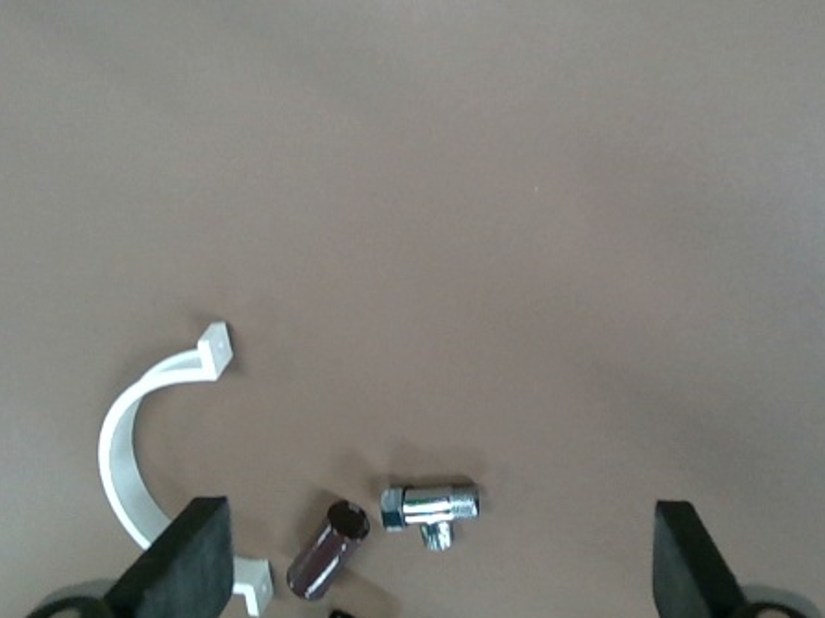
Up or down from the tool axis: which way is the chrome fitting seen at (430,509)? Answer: down
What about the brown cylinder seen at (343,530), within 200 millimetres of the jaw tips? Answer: no
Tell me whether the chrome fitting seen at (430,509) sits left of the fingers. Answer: yes
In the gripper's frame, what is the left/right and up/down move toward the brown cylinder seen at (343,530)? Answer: left by 78 millimetres; down by 122 millimetres
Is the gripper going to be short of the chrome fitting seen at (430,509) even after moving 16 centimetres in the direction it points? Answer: yes
